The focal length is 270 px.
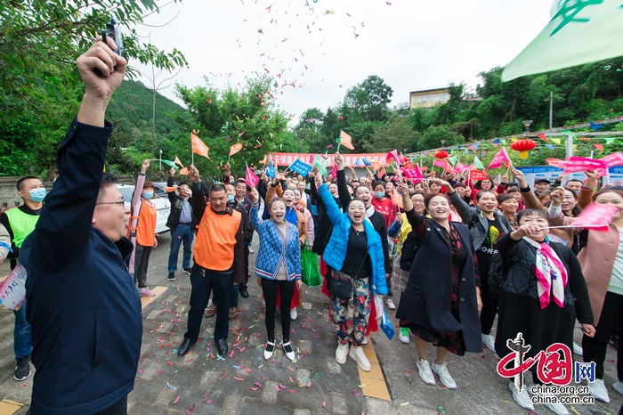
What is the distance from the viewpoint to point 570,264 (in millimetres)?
2564

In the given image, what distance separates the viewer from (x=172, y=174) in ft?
16.0

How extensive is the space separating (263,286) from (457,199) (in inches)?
103

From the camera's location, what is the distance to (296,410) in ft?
7.80

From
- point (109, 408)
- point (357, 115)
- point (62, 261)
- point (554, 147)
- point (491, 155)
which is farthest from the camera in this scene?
point (357, 115)

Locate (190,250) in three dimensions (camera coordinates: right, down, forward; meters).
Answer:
(-2.50, 0.89, 5.59)

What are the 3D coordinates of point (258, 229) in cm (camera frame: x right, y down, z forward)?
(-64, 26, 327)

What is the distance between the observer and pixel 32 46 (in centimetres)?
261

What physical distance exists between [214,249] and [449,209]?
2595 millimetres

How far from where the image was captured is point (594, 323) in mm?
2736

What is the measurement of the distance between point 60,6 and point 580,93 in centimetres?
3721

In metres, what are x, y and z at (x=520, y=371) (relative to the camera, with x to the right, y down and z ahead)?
(1.98, 1.56, 2.58)

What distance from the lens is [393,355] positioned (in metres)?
3.27

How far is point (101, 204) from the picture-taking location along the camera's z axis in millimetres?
1342

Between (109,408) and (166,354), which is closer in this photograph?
(109,408)

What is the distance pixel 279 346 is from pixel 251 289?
1.78 metres

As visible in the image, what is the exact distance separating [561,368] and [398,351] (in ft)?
5.04

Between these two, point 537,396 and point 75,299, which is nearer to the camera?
point 75,299

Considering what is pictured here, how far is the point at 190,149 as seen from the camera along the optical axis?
43.9 feet

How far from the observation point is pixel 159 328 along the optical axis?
141 inches

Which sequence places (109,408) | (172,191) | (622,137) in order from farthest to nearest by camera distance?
(622,137), (172,191), (109,408)

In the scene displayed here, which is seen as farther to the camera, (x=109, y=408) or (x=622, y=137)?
(x=622, y=137)

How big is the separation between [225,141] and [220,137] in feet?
1.16
